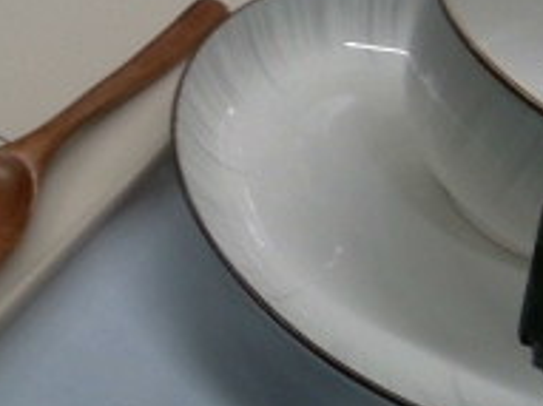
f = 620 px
**How far do you reckon the wooden spoon at (9, 163) is from the white plate at (294, 222)?**
Around 8.9 cm.

**How much distance separates the camera from the wooden spoon at (9, 163)?**
Depth: 17.9 cm.

**What's the camera depth reading for the surface at (393, 231)?**
Close to 20.2 cm.

**the depth at the white plate at (294, 222)?**
Its depth is about 19.5 cm.

**I want to know how far the surface at (504, 234) is from the camera.**
Maybe 16.7 cm.

**Which one is closer up, the surface at (379, 251) or the surface at (41, 296)?**
It looks like the surface at (41, 296) is nearer.

**What depth does the camera see the surface at (78, 205) at?**
Close to 18.9 cm.

**Check which of the surface at (456, 140) and the surface at (189, 80) is farther from the camera.**
That's the surface at (189, 80).

